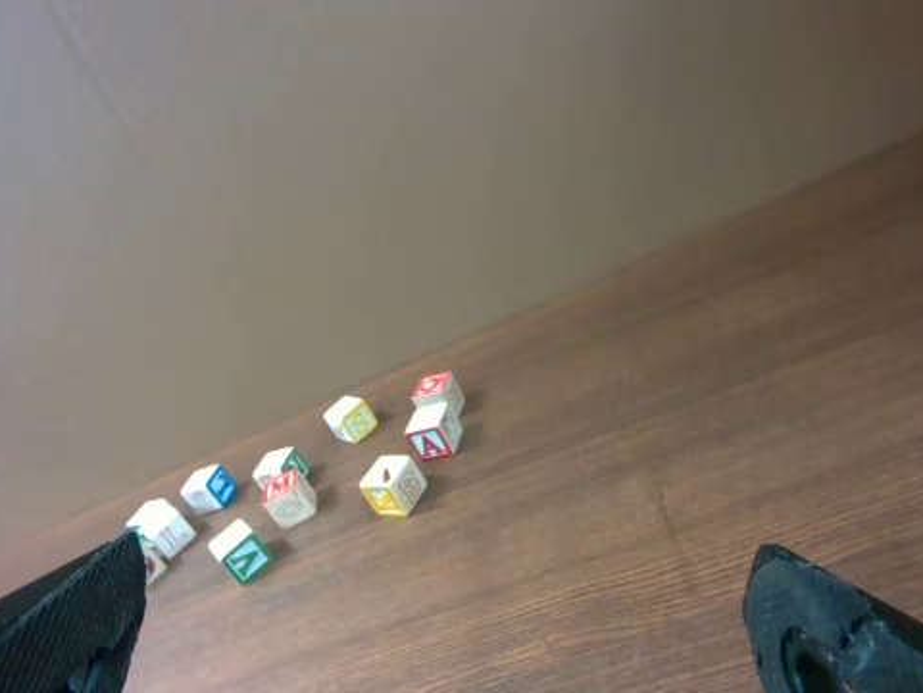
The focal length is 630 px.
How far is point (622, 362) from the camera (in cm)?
46.9
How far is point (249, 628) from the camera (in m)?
0.404
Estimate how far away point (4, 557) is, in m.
0.709
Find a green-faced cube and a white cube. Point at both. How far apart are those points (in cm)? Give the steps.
Green-faced cube: at (241, 551), depth ≈ 44.3 cm
White cube: at (158, 526), depth ≈ 52.4 cm
Offset in the image plane ≈ 9.7 cm
Depth offset = 52.4 - 44.3 = 8.1 cm
Distance = sqrt(offset in the image plane^2 + depth offset^2) = sqrt(9.7^2 + 8.1^2) = 12.6 cm
